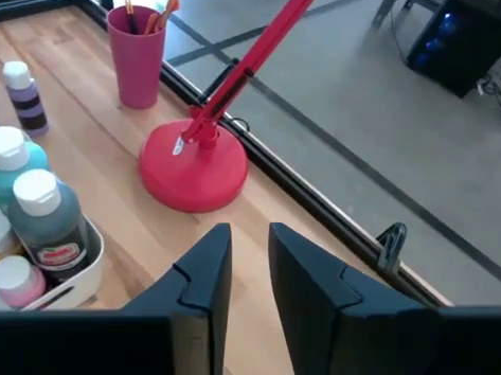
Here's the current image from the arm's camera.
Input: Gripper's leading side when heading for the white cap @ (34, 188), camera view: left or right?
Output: Left.
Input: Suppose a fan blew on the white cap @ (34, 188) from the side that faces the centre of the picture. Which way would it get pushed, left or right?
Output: Left.
